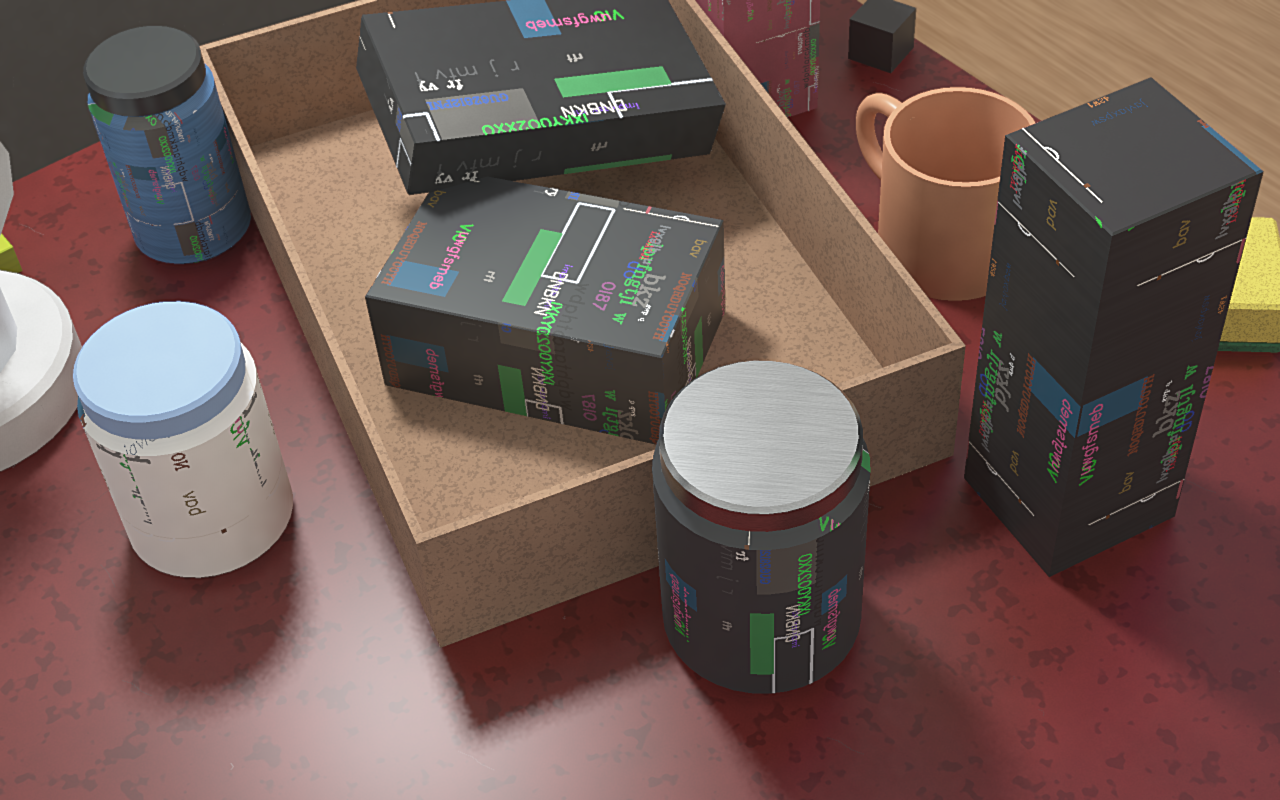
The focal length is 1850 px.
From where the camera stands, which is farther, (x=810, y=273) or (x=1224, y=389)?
(x=810, y=273)

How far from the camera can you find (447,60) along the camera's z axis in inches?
36.91

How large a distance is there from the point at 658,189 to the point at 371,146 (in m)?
0.17

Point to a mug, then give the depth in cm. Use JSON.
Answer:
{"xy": [934, 209], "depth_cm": 91.1}

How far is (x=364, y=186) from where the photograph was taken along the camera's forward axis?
1033 millimetres

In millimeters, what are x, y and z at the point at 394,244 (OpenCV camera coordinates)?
(-133, -84, 999)

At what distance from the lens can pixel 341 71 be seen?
1.05m

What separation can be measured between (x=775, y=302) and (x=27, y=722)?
0.41 metres

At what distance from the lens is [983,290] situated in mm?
950

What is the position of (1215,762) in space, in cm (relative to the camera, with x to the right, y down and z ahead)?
(23.8, 15.0, 76.3)

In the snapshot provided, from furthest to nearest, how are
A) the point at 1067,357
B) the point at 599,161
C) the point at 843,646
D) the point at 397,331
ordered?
the point at 599,161 > the point at 397,331 > the point at 843,646 > the point at 1067,357

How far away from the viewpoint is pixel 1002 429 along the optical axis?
2.676 feet

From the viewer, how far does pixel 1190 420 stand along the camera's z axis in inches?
31.35

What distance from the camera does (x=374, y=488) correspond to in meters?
0.87

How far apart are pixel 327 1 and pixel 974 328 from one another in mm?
820

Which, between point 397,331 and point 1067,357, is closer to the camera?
point 1067,357

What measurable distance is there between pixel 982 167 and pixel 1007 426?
214 millimetres

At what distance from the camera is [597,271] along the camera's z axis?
88.4 centimetres
